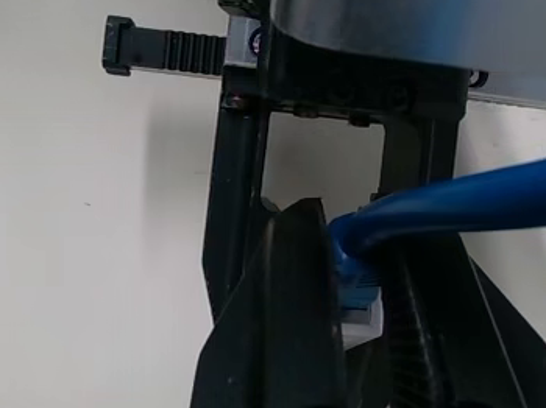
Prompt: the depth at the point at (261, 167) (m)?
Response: About 0.125 m from the camera.

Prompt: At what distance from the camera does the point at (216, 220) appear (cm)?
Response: The camera is 12.3 cm from the point at (216, 220).

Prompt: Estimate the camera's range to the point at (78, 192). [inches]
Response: It's 7.0 in away.

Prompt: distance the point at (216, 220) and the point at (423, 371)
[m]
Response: I get 0.066 m.

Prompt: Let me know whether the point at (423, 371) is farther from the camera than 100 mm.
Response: No

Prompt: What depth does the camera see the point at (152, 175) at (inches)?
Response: That's 7.1 in.

